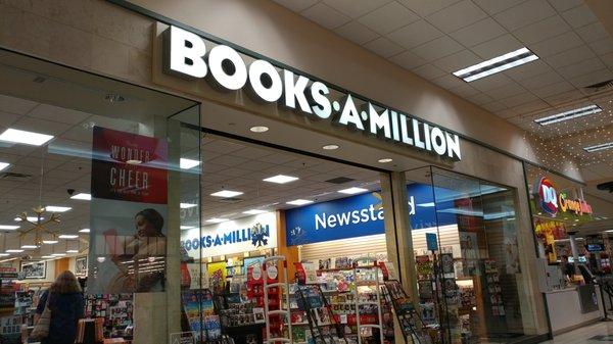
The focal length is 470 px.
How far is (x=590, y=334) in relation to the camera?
907 centimetres

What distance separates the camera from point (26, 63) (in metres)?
3.23

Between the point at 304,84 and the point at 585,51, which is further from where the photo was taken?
the point at 585,51

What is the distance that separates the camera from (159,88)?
383cm

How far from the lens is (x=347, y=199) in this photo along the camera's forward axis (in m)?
13.0

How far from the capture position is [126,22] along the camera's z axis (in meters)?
3.68

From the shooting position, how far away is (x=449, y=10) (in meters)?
5.53

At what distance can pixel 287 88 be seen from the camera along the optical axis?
15.9 feet

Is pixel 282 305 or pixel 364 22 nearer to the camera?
pixel 364 22

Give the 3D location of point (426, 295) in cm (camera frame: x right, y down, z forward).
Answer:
(205, 211, 803)

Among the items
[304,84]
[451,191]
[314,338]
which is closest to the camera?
[304,84]

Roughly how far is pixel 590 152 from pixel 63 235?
12770mm

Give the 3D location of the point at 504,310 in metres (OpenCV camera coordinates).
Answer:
(3.56, 2.50, 8.46)

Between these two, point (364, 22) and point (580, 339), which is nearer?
point (364, 22)

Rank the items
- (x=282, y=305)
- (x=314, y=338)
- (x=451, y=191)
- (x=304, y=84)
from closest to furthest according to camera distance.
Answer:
1. (x=304, y=84)
2. (x=314, y=338)
3. (x=451, y=191)
4. (x=282, y=305)

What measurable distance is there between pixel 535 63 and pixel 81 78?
636 centimetres

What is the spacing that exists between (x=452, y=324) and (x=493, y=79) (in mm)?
3900

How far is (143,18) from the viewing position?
3801mm

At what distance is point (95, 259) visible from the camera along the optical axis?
3.50 meters

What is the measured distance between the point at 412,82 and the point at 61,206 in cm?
526

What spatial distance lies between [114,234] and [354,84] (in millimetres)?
3499

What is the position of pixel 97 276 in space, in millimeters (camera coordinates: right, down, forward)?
(-1540, 768, 3465)

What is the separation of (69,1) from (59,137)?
3.49ft
